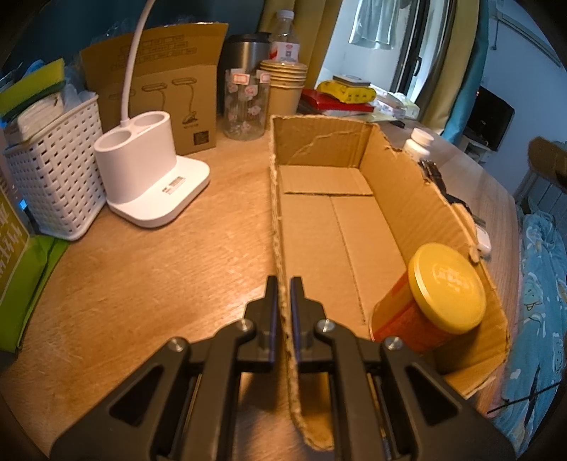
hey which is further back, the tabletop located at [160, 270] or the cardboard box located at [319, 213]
The cardboard box
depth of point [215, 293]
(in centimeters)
14 cm
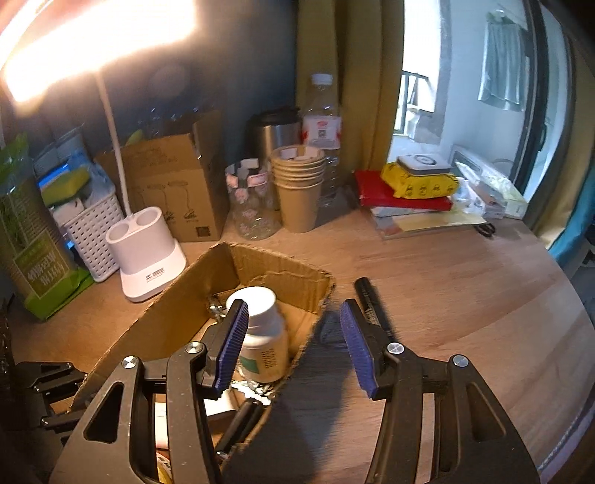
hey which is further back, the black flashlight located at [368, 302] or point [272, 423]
The black flashlight located at [368, 302]
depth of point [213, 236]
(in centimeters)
33 cm
